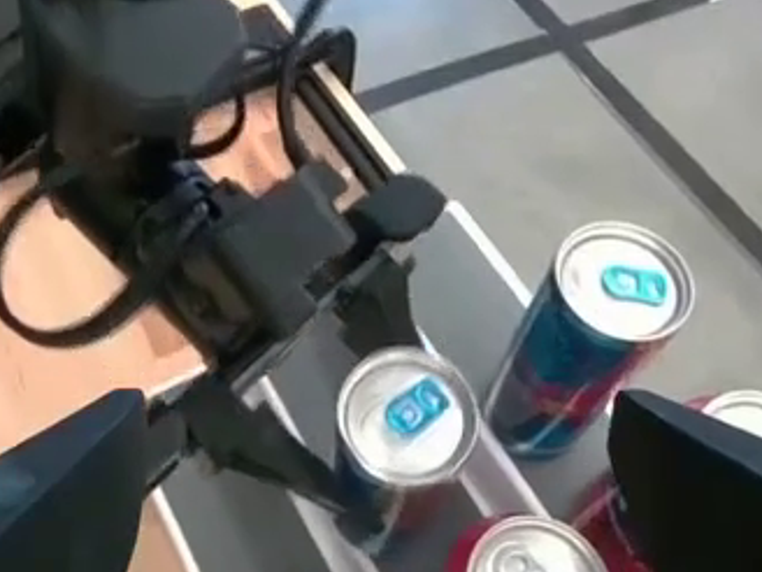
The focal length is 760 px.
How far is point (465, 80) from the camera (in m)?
1.867
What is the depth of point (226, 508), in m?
0.442
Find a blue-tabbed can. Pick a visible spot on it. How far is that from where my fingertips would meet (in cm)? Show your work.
Where the fingertips would meet: pixel (403, 432), depth ≈ 10.9 cm
Blue-tabbed can: pixel (407, 401), depth ≈ 27.9 cm
Forward = object depth − fingertip depth = 27.9 − 10.9 = 17.0 cm
Right of the fingertips ≈ 1.8 cm
Down from the fingertips ≈ 1.7 cm
Distance = √(forward² + right² + down²) = √(17.0² + 1.8² + 1.7²) = 17.2 cm
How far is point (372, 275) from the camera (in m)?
0.315
